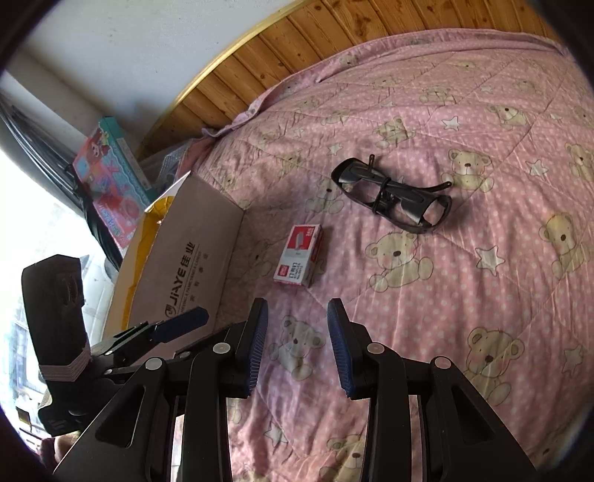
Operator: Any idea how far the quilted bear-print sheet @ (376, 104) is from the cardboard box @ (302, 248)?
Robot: 28.0 centimeters
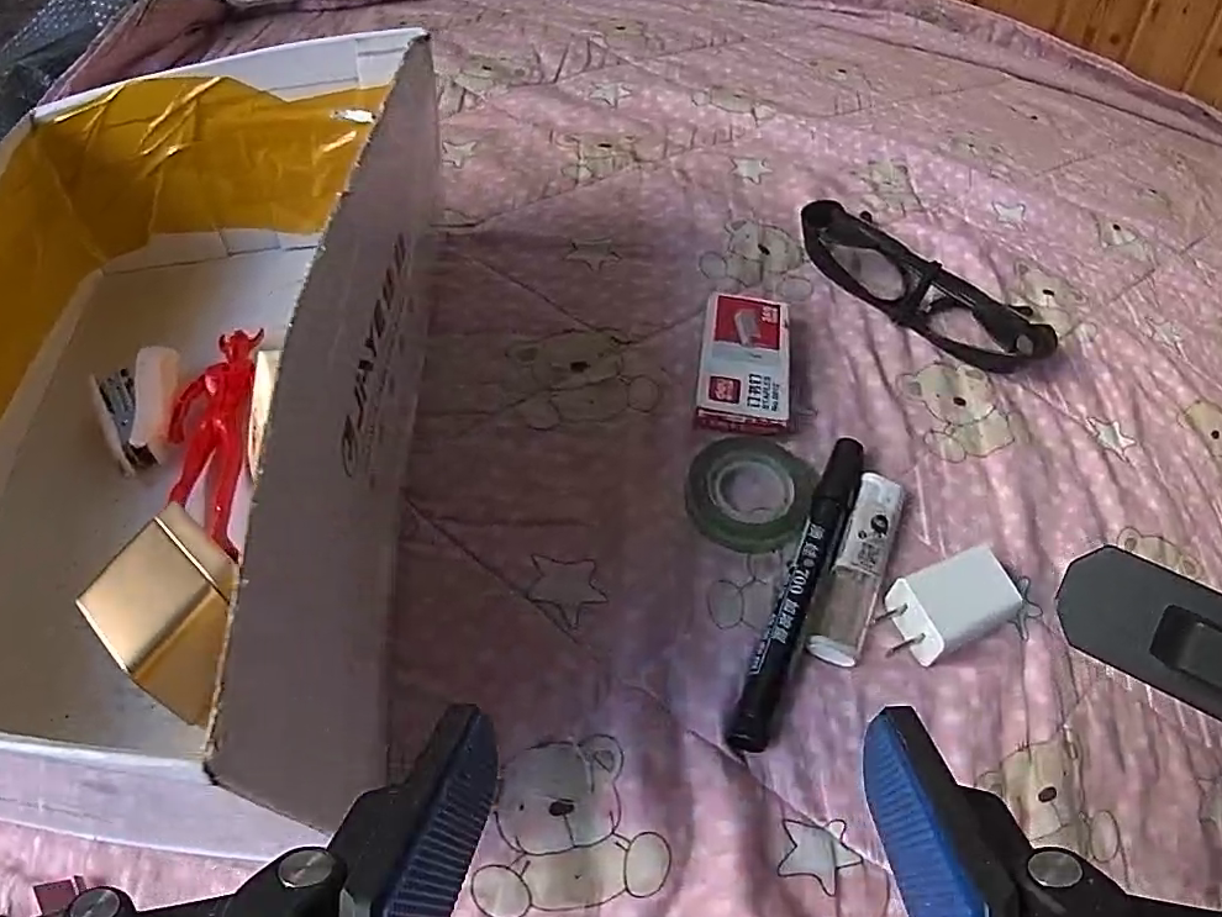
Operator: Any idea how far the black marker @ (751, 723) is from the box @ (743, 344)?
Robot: 16.3 centimeters
